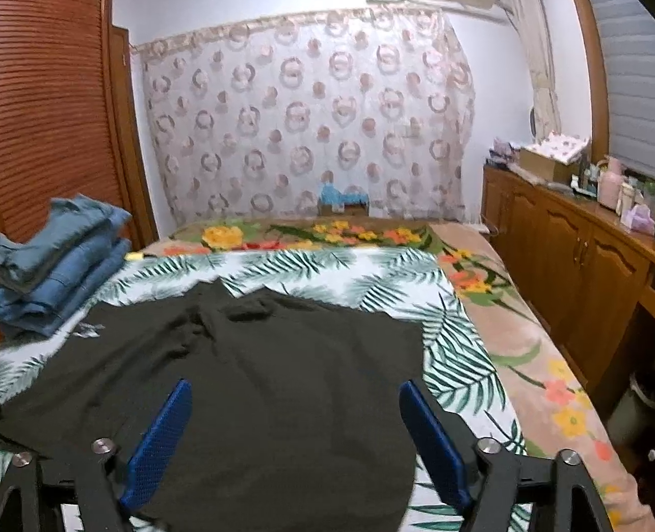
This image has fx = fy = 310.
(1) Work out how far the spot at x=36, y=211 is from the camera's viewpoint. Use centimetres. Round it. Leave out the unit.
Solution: 70
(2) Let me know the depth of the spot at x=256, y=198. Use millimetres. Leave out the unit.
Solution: 2126
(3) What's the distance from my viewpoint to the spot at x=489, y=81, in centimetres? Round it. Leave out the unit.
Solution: 168
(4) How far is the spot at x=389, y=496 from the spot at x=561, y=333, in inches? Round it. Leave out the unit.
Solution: 58
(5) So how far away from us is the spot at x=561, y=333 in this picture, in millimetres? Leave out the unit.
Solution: 1121
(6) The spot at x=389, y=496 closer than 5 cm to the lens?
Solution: no
